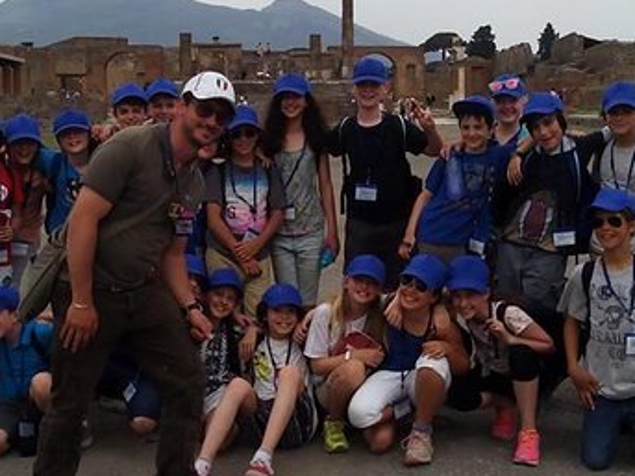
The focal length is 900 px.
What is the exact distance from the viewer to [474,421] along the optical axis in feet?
15.6

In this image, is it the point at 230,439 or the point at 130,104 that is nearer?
the point at 230,439

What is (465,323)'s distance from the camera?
177 inches

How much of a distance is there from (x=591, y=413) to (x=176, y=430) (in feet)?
6.33

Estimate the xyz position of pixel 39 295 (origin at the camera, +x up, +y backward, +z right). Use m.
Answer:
(-0.22, -3.50, -1.08)

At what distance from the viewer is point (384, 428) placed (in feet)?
14.2

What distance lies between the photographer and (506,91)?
4.82m

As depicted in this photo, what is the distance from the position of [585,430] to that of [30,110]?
1223 inches

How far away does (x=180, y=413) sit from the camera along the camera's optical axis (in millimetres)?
3564

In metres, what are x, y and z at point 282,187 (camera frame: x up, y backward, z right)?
(0.27, -4.86, -0.19)

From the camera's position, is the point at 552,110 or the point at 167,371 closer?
the point at 167,371

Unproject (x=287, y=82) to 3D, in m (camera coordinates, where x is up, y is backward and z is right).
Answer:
(0.84, -4.87, -0.16)

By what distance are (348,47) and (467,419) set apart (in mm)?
50630

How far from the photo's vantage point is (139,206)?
11.0 feet

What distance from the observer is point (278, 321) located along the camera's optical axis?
14.7ft

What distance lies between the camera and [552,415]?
479 cm

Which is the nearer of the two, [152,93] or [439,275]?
[439,275]

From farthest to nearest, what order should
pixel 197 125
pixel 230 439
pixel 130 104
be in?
pixel 130 104 → pixel 230 439 → pixel 197 125

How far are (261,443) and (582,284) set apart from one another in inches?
65.8

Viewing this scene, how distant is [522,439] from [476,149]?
1507 millimetres

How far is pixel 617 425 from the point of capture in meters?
4.17

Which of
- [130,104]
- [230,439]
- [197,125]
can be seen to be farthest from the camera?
[130,104]

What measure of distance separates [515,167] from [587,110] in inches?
1293
